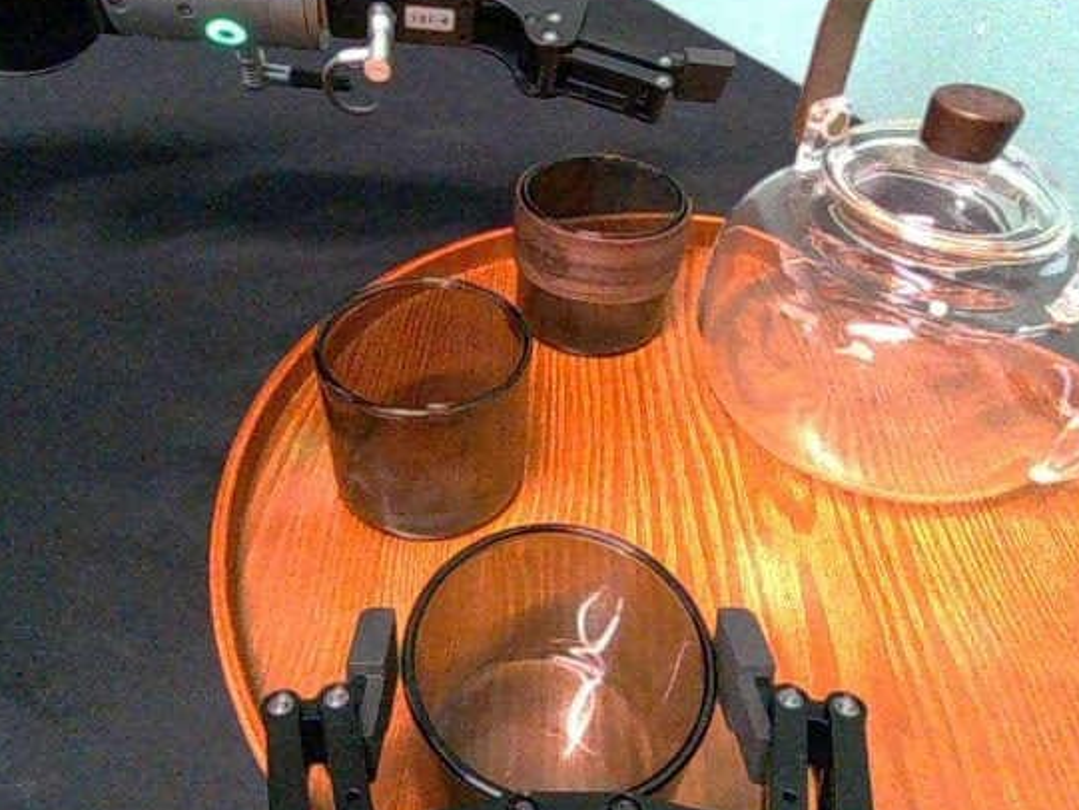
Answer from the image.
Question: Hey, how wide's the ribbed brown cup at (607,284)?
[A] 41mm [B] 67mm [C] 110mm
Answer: B

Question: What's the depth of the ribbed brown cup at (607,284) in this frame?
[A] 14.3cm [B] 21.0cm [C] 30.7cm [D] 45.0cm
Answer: C

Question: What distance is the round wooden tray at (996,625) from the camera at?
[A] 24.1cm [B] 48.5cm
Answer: A

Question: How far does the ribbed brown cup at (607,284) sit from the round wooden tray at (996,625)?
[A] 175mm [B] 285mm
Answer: A

